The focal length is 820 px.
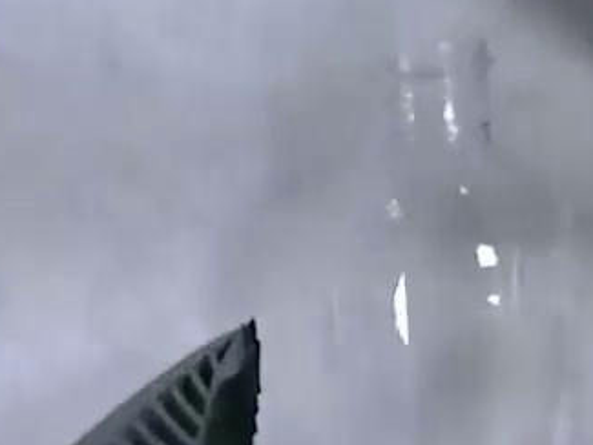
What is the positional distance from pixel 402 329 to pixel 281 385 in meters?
0.026

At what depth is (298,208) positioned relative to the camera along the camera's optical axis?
0.149 meters

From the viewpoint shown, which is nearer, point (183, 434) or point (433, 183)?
point (183, 434)

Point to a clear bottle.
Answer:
(446,210)

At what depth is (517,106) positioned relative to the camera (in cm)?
14.2

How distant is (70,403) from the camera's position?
6.33 inches

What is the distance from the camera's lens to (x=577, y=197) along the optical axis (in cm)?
14.5

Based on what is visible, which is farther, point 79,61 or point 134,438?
point 79,61

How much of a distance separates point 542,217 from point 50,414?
0.101 m

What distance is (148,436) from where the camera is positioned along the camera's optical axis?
105 mm

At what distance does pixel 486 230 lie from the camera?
0.148 metres

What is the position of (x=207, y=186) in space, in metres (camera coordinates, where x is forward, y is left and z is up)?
(0.148, 0.016, 0.006)

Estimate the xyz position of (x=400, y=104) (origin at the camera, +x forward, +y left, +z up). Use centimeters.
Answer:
(14.3, -1.8, 2.1)

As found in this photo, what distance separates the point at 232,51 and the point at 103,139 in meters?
0.028

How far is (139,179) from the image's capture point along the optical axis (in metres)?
0.149

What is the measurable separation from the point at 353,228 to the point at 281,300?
0.019 m

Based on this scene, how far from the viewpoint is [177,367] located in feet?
0.389
